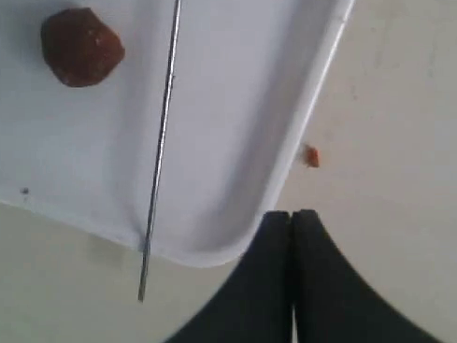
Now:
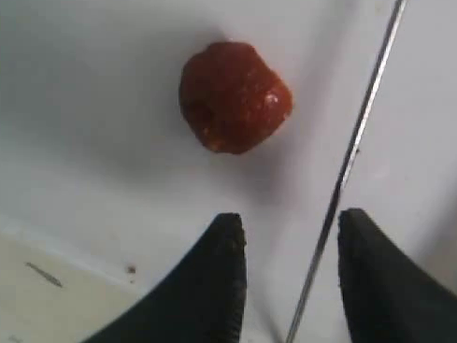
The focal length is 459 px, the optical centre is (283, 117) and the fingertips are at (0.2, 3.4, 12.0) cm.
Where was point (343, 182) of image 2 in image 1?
[168, 101]
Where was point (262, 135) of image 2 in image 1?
[103, 72]
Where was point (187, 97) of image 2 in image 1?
[45, 47]
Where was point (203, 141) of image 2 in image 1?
[60, 79]
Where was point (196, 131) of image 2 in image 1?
[55, 72]
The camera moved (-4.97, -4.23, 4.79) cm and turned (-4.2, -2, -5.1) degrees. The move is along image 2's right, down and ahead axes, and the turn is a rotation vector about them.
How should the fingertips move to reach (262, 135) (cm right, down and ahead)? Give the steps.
Same point in image 1: (103, 72)
Lens distortion: small
Corrected for the turn = (103, 72) rotated by (4.2, 2, 5.1) degrees = (126, 23)
Shift in x = 126 - 262 = -136 px
Pixels from centre = 126 - 283 = -157 px
Depth = (focal length × move right - pixels from centre × move ahead) / shift = (459 × (-4.97) - (-157) × 4.79) / (-136) = (-2281.23 - (-752.03)) / (-136) = -1529.2 / (-136) = 11.2 cm
Right of the camera = (x - centre x) × depth / focal length = (262 - 283) × 11.2 / 459 = -0.5 cm
Down from the camera = (y - centre y) × depth / focal length = (135 - 117) × 11.2 / 459 = 0.4 cm
From the fingertips = (right, down, depth) - fingertips = (-0.5, 0.4, 11.2) - (0.2, 3.4, 12.0) = (-0.7, -3.0, -0.8) cm
Between the fingers? no
